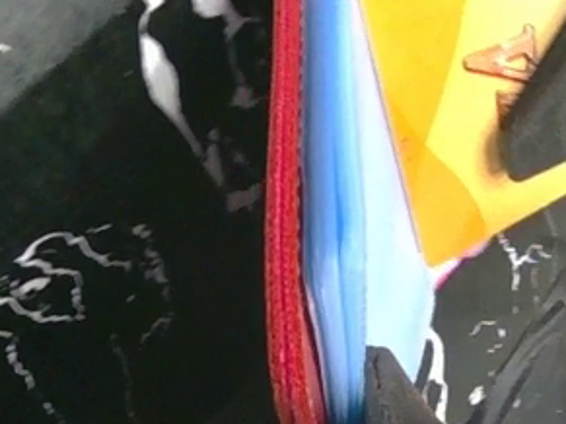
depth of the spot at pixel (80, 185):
4.6 in
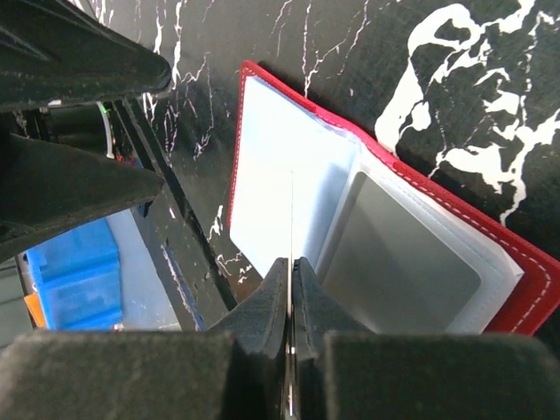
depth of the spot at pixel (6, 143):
7.5 in
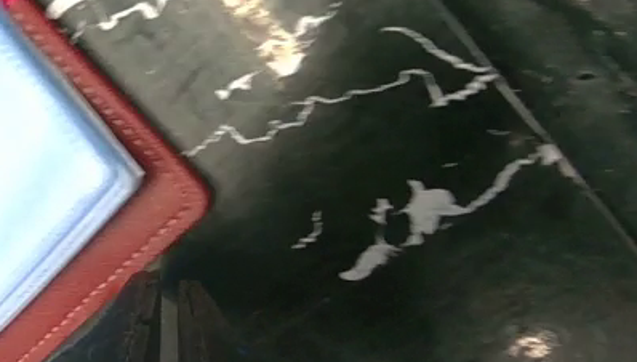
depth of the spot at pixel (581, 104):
5.3 in
